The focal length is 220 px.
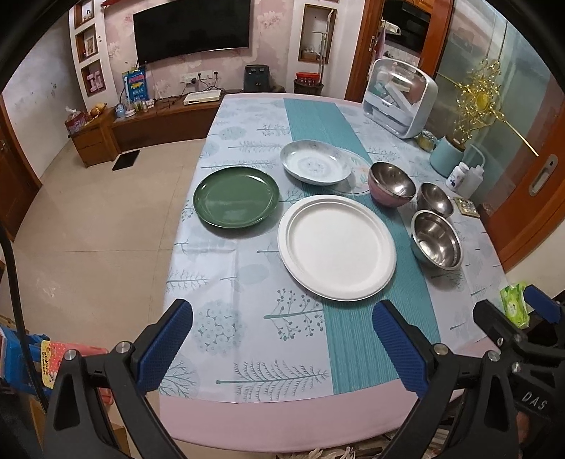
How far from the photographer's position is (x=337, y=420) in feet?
0.718

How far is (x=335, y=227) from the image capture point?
16.59 inches

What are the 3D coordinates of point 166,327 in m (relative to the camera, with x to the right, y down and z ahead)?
(-0.052, 0.043, 0.081)

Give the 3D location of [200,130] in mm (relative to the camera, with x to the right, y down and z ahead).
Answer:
(-754, -933, 1797)

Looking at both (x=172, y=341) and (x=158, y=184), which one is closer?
(x=172, y=341)

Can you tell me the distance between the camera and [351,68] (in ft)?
4.512

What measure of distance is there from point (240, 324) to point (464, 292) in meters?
0.479

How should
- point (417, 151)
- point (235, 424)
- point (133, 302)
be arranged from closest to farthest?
1. point (235, 424)
2. point (417, 151)
3. point (133, 302)

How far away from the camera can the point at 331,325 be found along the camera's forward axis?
0.311 meters

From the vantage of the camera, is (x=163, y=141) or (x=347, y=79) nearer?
(x=347, y=79)

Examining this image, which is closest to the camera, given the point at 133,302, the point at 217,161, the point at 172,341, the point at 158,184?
the point at 172,341

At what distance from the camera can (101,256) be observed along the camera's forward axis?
1097 millimetres

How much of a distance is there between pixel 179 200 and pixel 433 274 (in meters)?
1.504

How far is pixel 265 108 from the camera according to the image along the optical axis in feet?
2.420

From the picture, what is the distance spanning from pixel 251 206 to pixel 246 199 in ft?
0.075

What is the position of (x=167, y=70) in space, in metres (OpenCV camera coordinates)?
(-1.121, -1.589, 1.504)

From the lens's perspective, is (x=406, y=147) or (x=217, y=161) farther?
(x=406, y=147)

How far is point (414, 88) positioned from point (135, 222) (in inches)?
67.87

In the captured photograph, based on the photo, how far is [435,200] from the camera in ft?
1.523

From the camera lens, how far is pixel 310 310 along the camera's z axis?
0.323m

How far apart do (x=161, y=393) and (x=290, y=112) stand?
2.836 ft

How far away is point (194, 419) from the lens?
0.203m

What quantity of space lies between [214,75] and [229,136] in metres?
1.701
